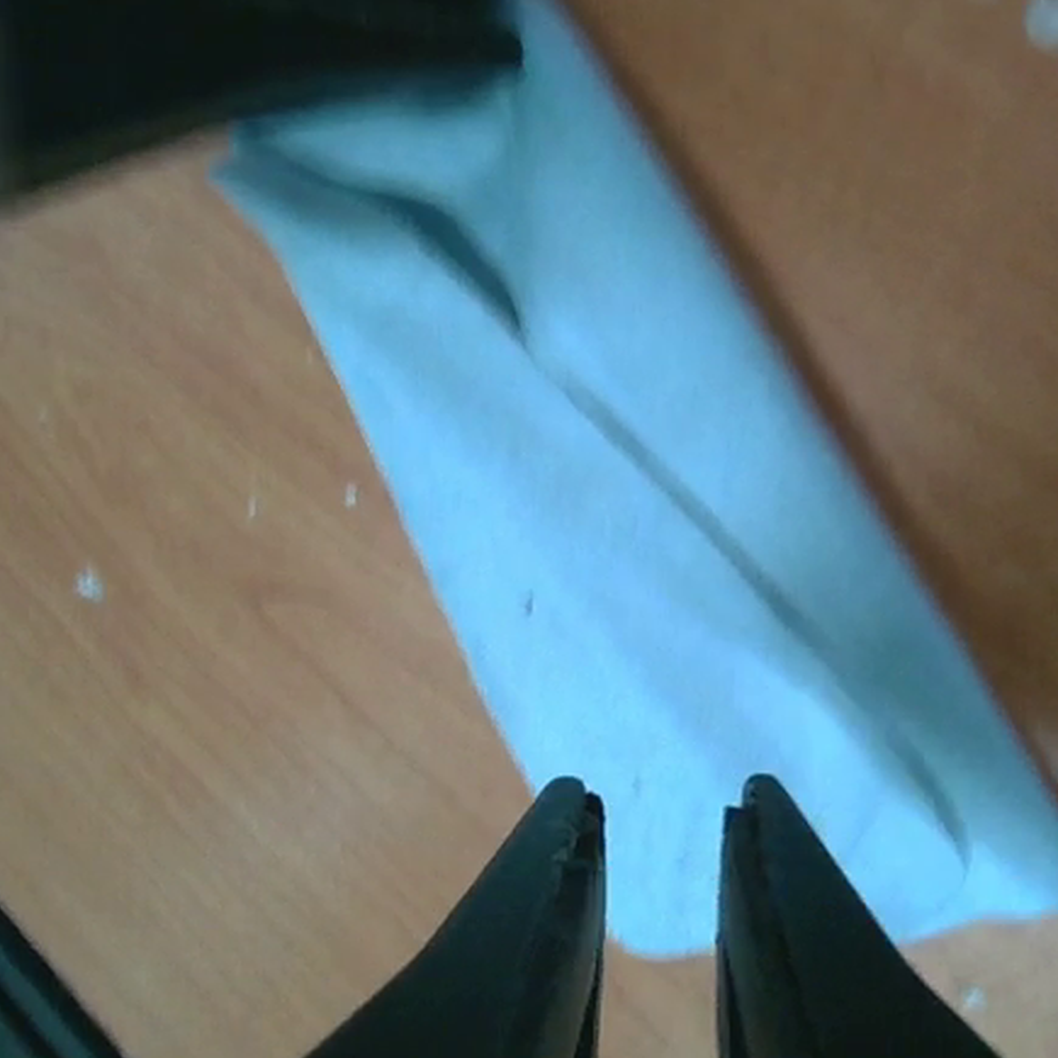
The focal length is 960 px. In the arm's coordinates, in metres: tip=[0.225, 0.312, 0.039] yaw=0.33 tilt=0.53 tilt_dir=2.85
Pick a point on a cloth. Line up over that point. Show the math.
Cloth: at (687, 606)
Where the gripper would land: (764, 705)
Gap right in the picture: about -0.011 m
Gap up in the picture: about 0.011 m
Picture right, in the arm's axes = (cos(yaw), sin(yaw)) = (cos(0.33), sin(0.33)) = (0.946, 0.324)
Picture up, in the arm's axes = (-sin(yaw), cos(yaw)) = (-0.324, 0.946)
Move = gap right * picture right + gap up * picture up = -0.011 * (0.946, 0.324) + 0.011 * (-0.324, 0.946) = (-0.014, 0.007) m
Goal = tip + move = (0.225, 0.312) + (-0.014, 0.007) = (0.211, 0.319) m
Length of the move = sqrt((-0.014)^2 + 0.007^2) = 0.016 m
Already lined up (within 0.02 m)? 0.016 < 0.02, so yes
